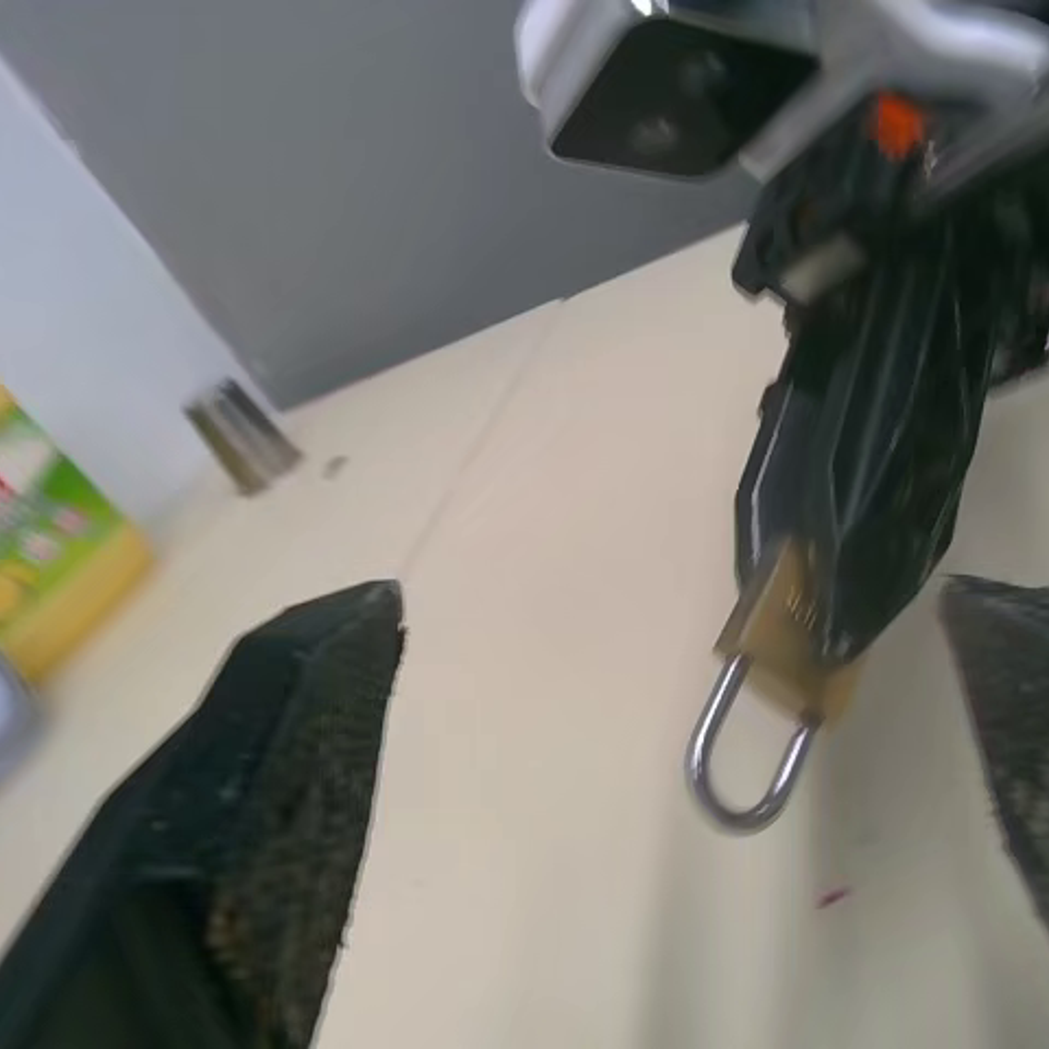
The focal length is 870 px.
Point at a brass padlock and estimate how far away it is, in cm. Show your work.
Position in the image: (765, 643)
Opposite edges: (724, 667), (833, 722)
Size in pixels = sqrt((833 - 724)^2 + (722 - 667)^2) = 122 px
Real size ≈ 1.8 cm
Distance = focal length * real size / size in pixels = 870 * 1.8 / 122 = 12.8 cm
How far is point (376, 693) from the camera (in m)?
0.091
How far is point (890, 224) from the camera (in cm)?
13.4
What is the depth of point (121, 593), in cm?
57.8
